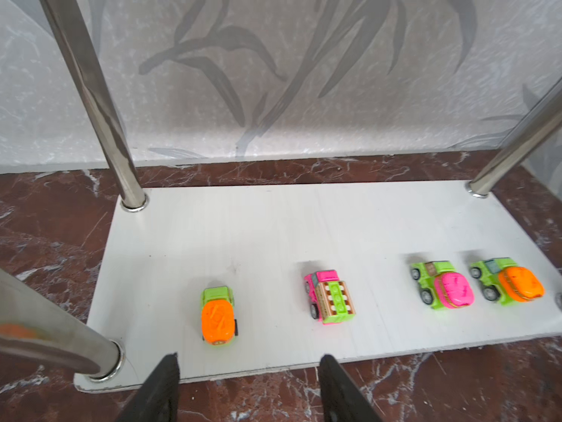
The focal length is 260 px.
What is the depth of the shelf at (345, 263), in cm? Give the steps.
Physical size ≈ 50.0 cm
Edges: (94, 294), (532, 240)
Apparent size = √((532 − 94)² + (294 − 240)²) = 441 px
Depth = focal length × physical size / apparent size = 260 × 50.0 / 441 = 29.5 cm
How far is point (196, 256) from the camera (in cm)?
26.5
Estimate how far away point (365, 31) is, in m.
0.37
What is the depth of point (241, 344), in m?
0.22
